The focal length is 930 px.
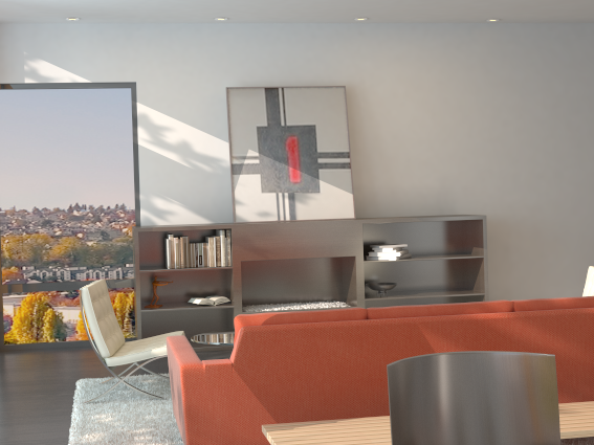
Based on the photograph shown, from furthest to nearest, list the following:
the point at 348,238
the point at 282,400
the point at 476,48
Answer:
the point at 476,48
the point at 348,238
the point at 282,400

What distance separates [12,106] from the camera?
8.86 m

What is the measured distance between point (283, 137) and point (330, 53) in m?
1.04

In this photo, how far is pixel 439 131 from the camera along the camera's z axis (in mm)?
9687

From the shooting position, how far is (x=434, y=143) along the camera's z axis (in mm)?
9675

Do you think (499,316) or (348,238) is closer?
(499,316)

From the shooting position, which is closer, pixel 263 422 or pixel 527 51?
pixel 263 422

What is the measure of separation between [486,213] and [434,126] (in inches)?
42.0

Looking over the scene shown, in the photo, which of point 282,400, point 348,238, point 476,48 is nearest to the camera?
point 282,400

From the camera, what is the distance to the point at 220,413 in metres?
4.45

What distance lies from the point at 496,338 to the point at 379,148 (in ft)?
16.6

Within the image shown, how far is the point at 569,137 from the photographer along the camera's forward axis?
998 centimetres

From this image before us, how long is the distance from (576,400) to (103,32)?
5.96m

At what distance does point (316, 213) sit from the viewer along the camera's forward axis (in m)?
9.07

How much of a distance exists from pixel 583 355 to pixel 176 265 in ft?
14.8

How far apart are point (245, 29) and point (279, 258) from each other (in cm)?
235

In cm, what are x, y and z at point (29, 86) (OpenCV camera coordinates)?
(-258, -132, 887)

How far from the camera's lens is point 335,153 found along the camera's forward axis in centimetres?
920

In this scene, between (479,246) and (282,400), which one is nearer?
(282,400)

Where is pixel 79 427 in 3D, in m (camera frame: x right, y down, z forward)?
(-1.33, 1.25, 5.63)

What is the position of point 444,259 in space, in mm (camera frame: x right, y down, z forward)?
(1416, 351, 9008)

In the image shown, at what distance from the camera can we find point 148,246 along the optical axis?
8937 mm

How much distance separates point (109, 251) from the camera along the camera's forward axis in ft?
29.8
